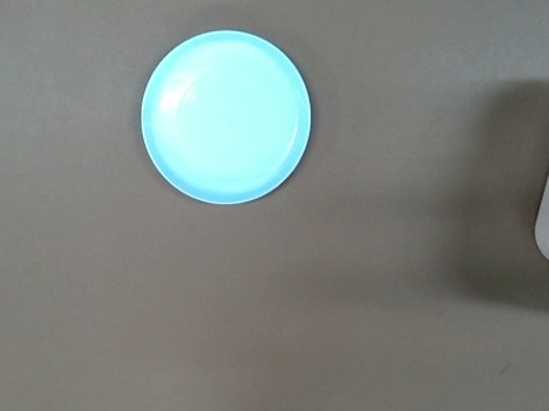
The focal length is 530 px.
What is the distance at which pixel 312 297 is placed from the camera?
63.3cm

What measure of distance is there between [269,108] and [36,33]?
270 mm

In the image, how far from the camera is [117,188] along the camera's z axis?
0.603m

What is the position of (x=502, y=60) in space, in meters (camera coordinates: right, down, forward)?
(0.245, -0.156, 0.607)

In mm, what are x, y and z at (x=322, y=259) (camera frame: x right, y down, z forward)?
(55, 64, 627)

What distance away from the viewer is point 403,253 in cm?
63.2

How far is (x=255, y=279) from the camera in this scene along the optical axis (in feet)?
2.055

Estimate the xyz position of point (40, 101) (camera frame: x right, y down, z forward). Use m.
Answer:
(-0.265, -0.118, 0.585)

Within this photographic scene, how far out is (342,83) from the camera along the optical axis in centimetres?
60.2

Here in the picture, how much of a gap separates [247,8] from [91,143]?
22.7cm

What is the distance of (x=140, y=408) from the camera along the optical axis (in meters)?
0.642

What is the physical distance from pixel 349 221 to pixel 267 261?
0.106 metres

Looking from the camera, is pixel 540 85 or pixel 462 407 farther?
pixel 462 407

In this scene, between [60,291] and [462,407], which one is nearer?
[60,291]

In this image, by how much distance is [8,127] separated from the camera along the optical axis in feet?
1.925

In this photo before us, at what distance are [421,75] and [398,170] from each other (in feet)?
0.346

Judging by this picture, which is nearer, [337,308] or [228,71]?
[228,71]

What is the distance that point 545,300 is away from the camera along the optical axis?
648mm

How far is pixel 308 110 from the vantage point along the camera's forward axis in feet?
1.938

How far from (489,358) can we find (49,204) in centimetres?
56.2

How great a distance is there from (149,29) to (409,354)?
486mm
